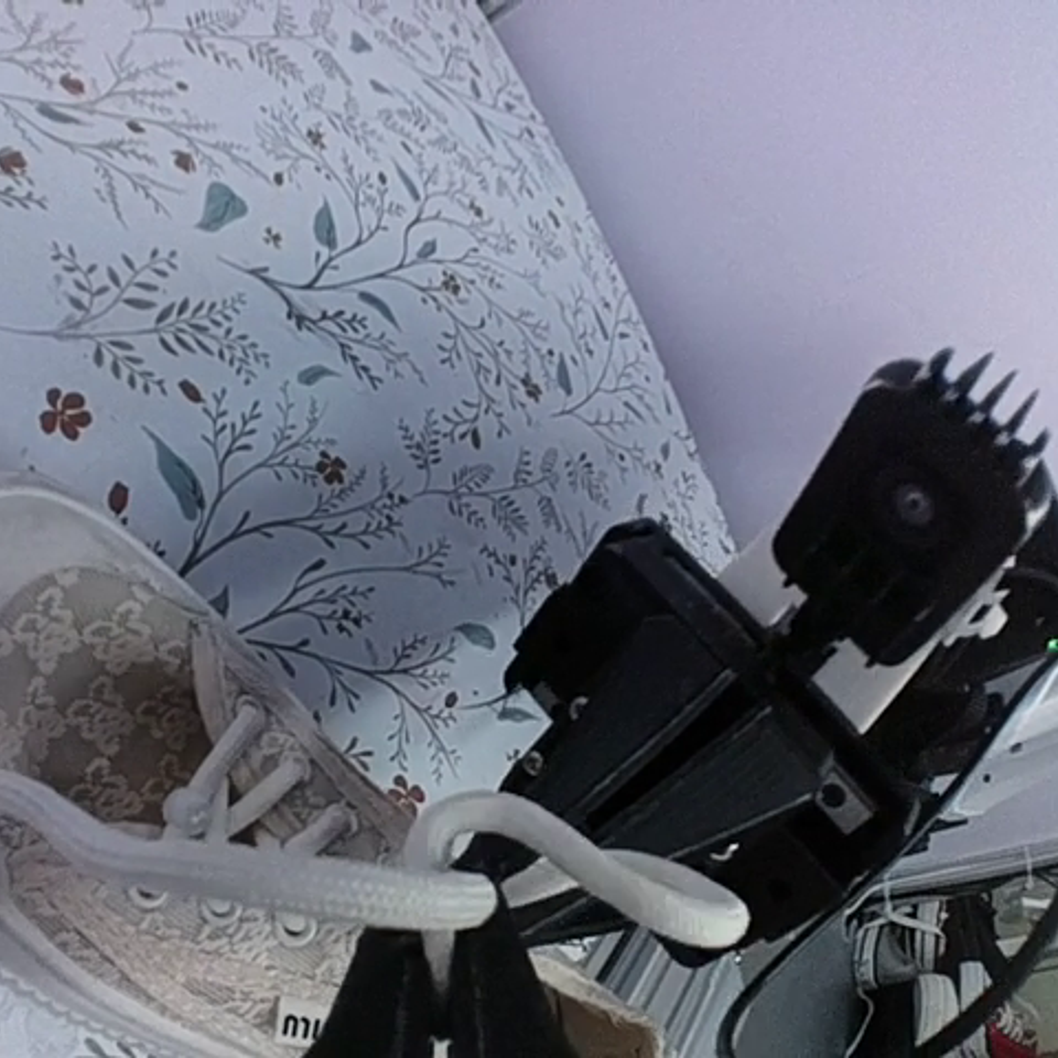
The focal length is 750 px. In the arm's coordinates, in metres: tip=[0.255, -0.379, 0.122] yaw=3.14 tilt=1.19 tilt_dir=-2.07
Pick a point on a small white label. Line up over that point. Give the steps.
Small white label: pixel (300, 1019)
Spot straight below the gripper: (188, 887)
Gap right in the image: about 0.024 m
Gap up in the image: about -0.027 m
Image right, in the arm's axes = (cos(yaw), sin(yaw)) = (cos(3.14), sin(3.14)) = (-1.000, 0.002)
Image up, in the arm's axes = (-sin(yaw), cos(yaw)) = (-0.002, -1.000)
Move = gap right * image right + gap up * image up = 0.024 * (-1.000, 0.002) + (-0.027) * (-0.002, -1.000) = (-0.024, 0.027) m
Target = tip + move = (0.255, -0.379) + (-0.024, 0.027) = (0.231, -0.352) m
Length of the move = sqrt((-0.024)^2 + 0.027^2) = 0.036 m
Lined up to begin with (within 0.02 m)? 0.036 >= 0.02, so no
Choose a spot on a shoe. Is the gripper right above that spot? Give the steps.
Shoe: pixel (7, 638)
Spot straight below the gripper: (188, 887)
Gap right in the image: about -0.044 m
Gap up in the image: about 0.040 m
Image right, in the arm's axes = (cos(yaw), sin(yaw)) = (cos(3.14), sin(3.14)) = (-1.000, 0.002)
Image up, in the arm's axes = (-sin(yaw), cos(yaw)) = (-0.002, -1.000)
Move = gap right * image right + gap up * image up = -0.044 * (-1.000, 0.002) + 0.040 * (-0.002, -1.000) = (0.044, -0.040) m
Target = tip + move = (0.255, -0.379) + (0.044, -0.040) = (0.299, -0.419) m
Length of the move = sqrt(0.044^2 + (-0.040)^2) = 0.059 m
Lined up (within 0.02 m)? 0.059 >= 0.02, so no
